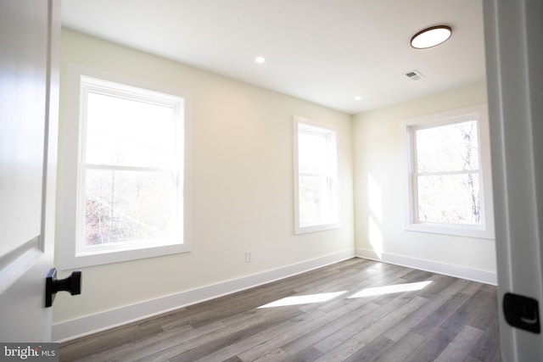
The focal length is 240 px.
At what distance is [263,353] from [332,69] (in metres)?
2.90

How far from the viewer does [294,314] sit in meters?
2.36

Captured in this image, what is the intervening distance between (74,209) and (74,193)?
5.3 inches

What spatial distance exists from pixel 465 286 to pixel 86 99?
4.66 meters

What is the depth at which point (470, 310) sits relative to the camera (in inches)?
94.7

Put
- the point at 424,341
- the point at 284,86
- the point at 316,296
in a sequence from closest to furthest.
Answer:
1. the point at 424,341
2. the point at 316,296
3. the point at 284,86

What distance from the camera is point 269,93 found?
341 centimetres

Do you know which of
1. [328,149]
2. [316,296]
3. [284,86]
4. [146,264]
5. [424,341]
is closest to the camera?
[424,341]

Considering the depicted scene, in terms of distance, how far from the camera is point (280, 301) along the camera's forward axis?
2639mm

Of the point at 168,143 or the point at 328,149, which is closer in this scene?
the point at 168,143

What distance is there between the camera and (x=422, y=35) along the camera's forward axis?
2.19 m

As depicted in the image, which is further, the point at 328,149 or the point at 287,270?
the point at 328,149

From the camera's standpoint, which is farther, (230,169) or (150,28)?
(230,169)

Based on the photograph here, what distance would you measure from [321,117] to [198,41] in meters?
2.40

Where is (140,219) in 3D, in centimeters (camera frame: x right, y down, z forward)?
(-132, 39, 245)

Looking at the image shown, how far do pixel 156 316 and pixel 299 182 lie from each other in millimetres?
2438

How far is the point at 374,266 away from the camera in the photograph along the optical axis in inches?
152

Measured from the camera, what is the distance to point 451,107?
3.46 meters

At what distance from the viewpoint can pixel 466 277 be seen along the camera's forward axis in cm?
329

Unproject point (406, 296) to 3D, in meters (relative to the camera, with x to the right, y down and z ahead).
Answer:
(1.52, 1.30, 2.74)

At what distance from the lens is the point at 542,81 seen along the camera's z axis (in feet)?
1.35

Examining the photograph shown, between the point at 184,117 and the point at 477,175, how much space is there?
3.86 meters

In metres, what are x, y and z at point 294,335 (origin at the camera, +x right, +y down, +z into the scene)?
(0.19, 1.27, 2.01)
